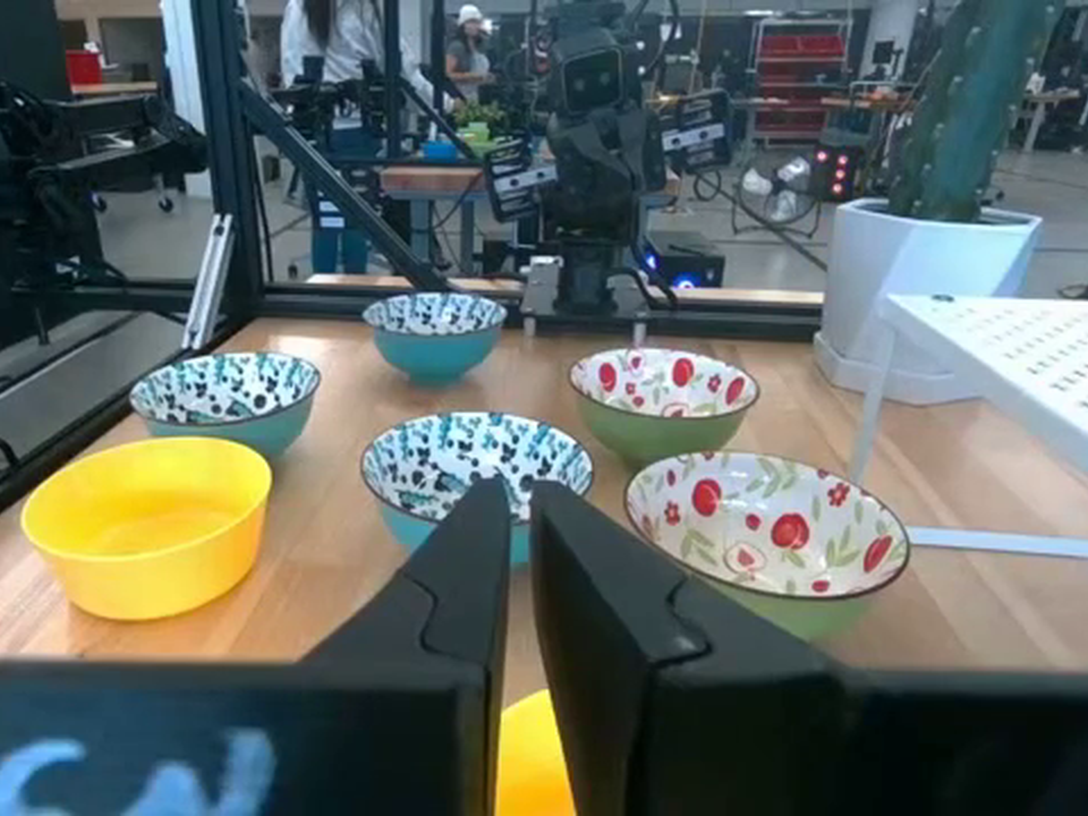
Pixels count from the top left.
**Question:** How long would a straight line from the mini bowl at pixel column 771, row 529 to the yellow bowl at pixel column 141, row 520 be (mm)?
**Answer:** 359 millimeters.

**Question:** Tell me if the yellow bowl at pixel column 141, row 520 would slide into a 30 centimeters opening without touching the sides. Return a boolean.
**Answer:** True

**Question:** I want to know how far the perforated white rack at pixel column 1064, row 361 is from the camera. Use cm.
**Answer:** 28.4 centimeters.

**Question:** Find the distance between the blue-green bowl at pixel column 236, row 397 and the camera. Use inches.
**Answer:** 22.1 inches.

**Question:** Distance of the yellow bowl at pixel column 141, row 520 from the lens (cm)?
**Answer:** 43.8 centimeters.

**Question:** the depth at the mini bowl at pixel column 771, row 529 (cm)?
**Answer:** 39.9 centimeters.

